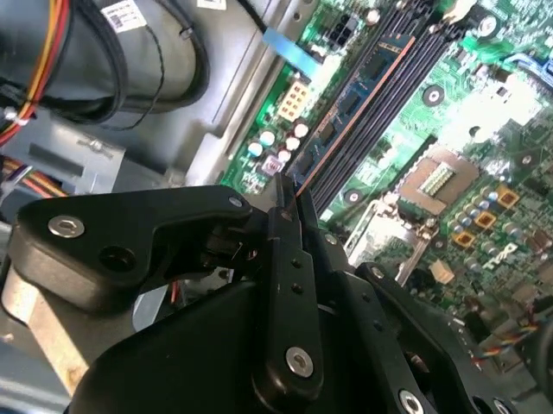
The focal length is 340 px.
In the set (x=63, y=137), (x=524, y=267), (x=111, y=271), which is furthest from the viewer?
(x=524, y=267)

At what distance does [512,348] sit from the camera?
0.23 m

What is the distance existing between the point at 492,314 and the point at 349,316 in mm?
231

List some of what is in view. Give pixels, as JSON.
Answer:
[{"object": "ram", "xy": [345, 104]}]

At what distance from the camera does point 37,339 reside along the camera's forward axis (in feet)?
0.22

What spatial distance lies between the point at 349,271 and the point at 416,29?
0.428 ft

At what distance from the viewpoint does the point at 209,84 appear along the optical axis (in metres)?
0.20

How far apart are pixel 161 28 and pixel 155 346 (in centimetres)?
18.3

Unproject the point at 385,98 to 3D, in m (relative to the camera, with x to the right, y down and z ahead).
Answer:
(0.060, -0.059, 0.186)

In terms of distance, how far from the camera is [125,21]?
7.19 inches

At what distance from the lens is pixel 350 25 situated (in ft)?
0.54

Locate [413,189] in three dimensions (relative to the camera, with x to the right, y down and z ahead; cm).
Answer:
(8.8, -1.1, 21.7)

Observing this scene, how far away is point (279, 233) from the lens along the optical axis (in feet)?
0.36

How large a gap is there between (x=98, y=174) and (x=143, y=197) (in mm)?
100

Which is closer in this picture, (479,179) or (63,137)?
(63,137)

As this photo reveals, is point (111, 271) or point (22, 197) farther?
point (22, 197)

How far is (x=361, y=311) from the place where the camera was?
0.274ft

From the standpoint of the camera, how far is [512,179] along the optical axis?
214 mm
